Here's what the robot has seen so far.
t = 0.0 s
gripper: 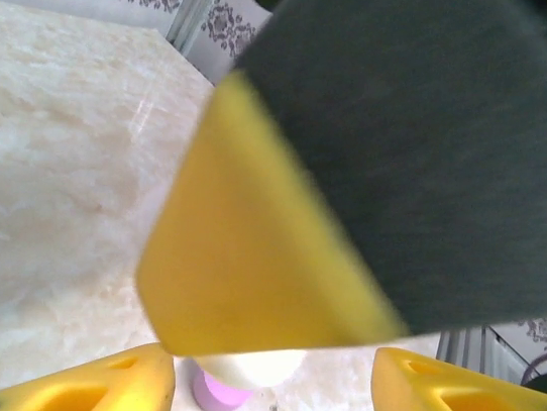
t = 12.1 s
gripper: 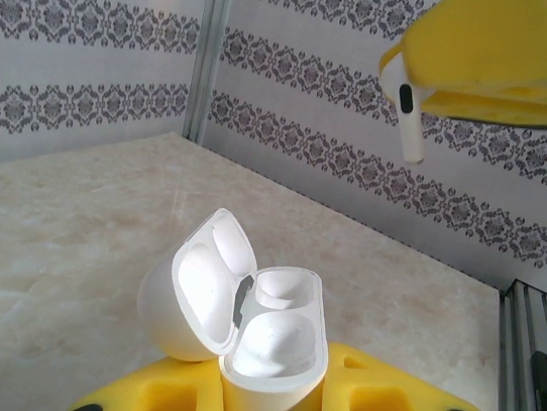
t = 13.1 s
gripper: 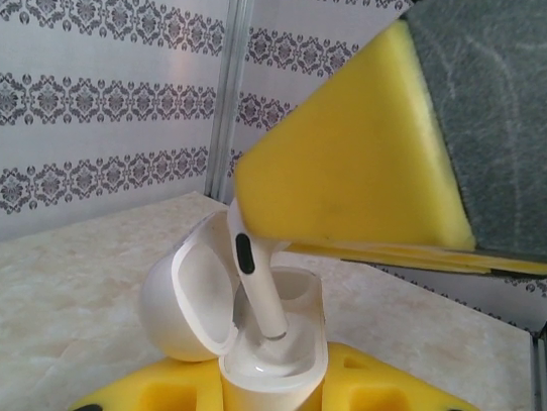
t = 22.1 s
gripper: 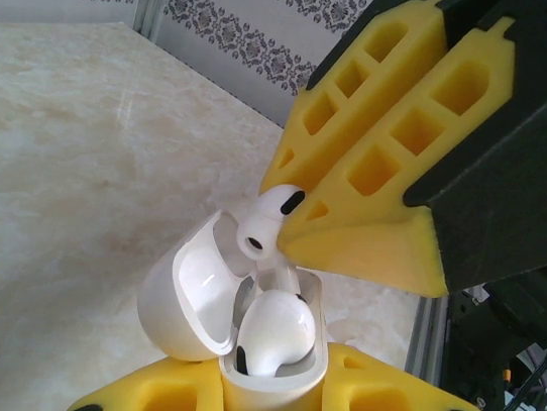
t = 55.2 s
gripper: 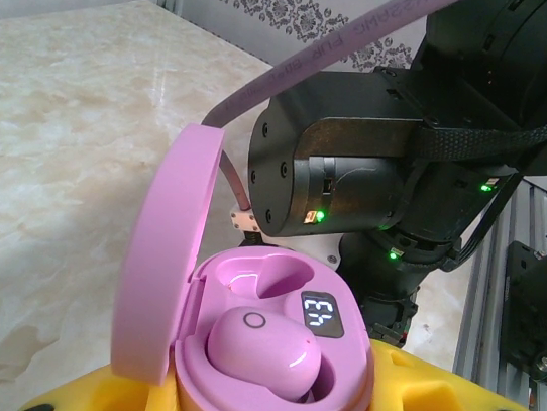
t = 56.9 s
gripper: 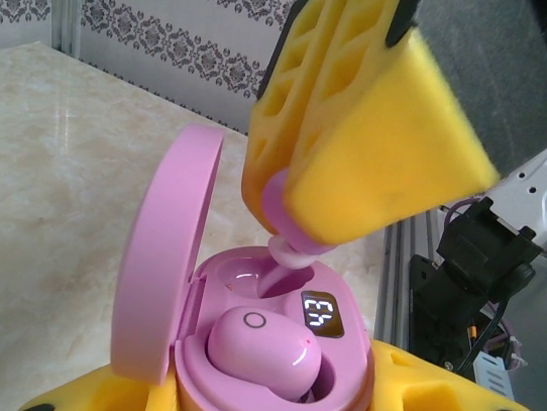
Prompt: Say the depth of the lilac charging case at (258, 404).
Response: around 63 mm

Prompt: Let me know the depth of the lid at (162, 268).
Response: around 56 mm

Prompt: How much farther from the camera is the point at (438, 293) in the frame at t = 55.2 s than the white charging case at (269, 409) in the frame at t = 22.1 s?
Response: 339 mm

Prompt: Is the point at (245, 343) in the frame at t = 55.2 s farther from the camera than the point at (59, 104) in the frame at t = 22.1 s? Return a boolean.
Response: false

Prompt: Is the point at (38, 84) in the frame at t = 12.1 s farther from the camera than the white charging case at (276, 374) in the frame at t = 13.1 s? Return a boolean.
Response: true

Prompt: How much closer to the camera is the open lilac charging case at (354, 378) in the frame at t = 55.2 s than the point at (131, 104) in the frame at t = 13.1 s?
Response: 649 mm

